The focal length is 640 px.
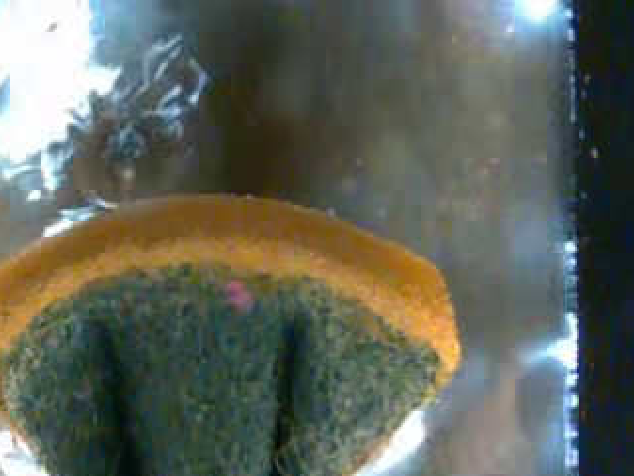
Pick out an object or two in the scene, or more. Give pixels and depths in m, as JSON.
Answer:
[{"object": "folded yellow-and-green sponge", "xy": [210, 370], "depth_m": 0.070}]

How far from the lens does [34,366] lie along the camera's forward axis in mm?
71

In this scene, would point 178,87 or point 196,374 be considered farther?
point 178,87

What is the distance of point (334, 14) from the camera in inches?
4.48

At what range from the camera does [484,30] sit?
0.391 feet

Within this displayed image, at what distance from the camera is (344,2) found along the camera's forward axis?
11.3cm

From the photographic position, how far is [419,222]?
0.427 ft

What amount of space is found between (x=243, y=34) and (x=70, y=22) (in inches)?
1.19

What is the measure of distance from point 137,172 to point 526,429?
0.336 feet

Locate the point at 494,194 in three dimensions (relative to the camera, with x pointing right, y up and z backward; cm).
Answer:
(3.3, 0.8, -13.1)

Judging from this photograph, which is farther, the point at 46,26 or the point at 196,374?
the point at 46,26

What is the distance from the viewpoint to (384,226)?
0.423ft

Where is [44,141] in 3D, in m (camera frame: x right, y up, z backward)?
(-0.050, 0.018, -0.111)

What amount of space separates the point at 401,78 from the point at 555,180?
0.118ft

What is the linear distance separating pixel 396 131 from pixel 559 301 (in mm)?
50

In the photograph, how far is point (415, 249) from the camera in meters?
0.132

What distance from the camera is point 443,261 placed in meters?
0.134

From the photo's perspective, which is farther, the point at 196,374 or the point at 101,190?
the point at 101,190
